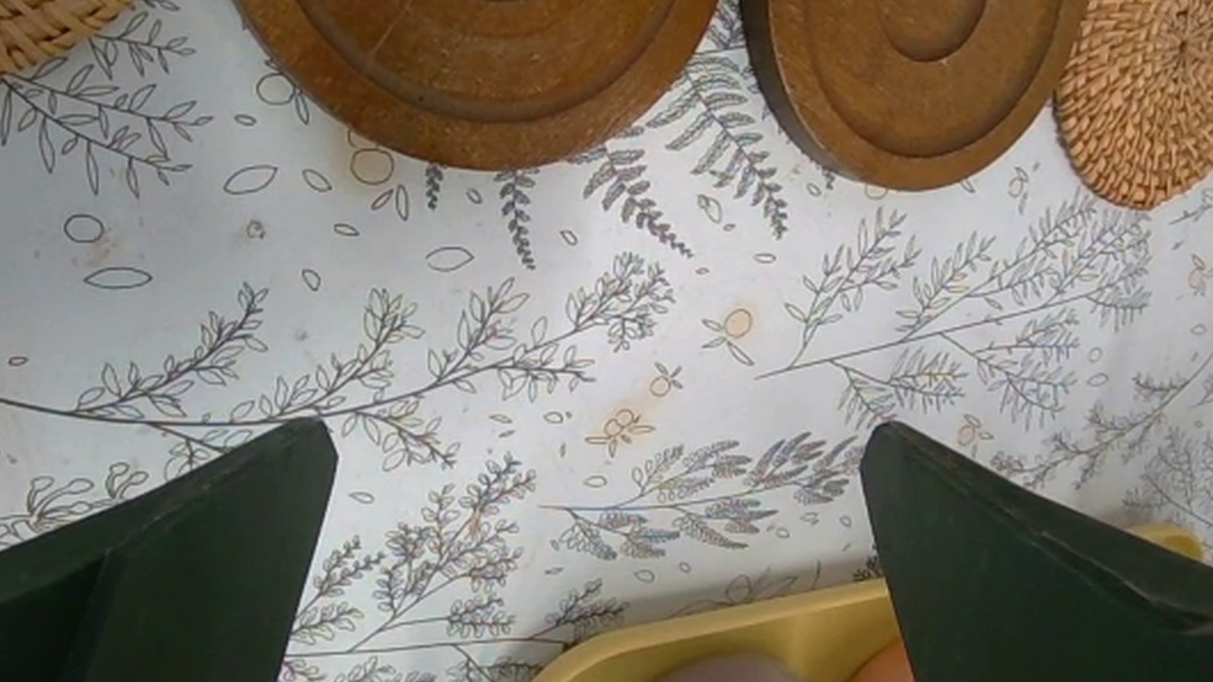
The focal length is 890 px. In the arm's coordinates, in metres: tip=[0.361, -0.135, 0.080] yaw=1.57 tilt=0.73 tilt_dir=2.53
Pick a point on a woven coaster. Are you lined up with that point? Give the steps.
Woven coaster: pixel (1163, 85)
Spot straight below the gripper: (464, 328)
Error right in the image ≈ 0.230 m
Error up in the image ≈ 0.053 m
Image right, in the arm's axes = (cos(yaw), sin(yaw)) = (cos(1.57), sin(1.57)) = (0.001, 1.000)
Image up, in the arm's axes = (-sin(yaw), cos(yaw)) = (-1.000, 0.001)
Move = error right · image right + error up · image up = 0.230 · (0.001, 1.000) + 0.053 · (-1.000, 0.001) = (-0.053, 0.230) m
New position = tip + move = (0.361, -0.135) + (-0.053, 0.230) = (0.308, 0.095) m
Distance to move = √((-0.053)² + 0.230²) = 0.236 m
Lined up (within 0.02 m)? 0.236 ≥ 0.02, so no
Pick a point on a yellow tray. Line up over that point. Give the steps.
Yellow tray: pixel (827, 632)
Spot straight below the gripper: (464, 328)
Error right in the image ≈ 0.113 m
Error up in the image ≈ -0.117 m
Image right, in the arm's axes = (cos(yaw), sin(yaw)) = (cos(1.57), sin(1.57)) = (0.001, 1.000)
Image up, in the arm's axes = (-sin(yaw), cos(yaw)) = (-1.000, 0.001)
Move = error right · image right + error up · image up = 0.113 · (0.001, 1.000) + (-0.117) · (-1.000, 0.001) = (0.117, 0.113) m
New position = tip + move = (0.361, -0.135) + (0.117, 0.113) = (0.478, -0.022) m
Distance to move = √(0.117² + 0.113²) = 0.163 m
Lined up to begin with (within 0.02 m)? 0.163 ≥ 0.02, so no
